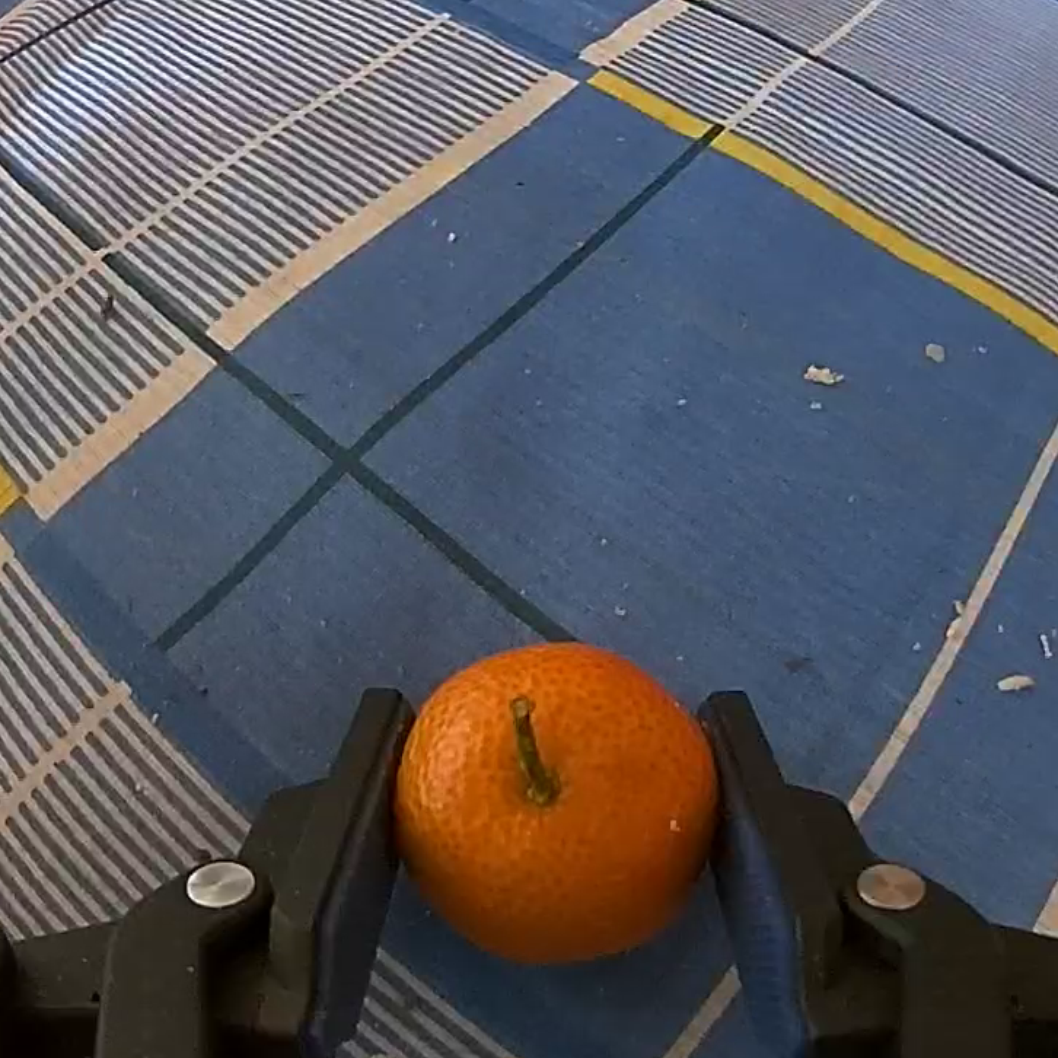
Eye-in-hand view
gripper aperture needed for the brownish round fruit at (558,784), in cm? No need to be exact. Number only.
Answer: 4
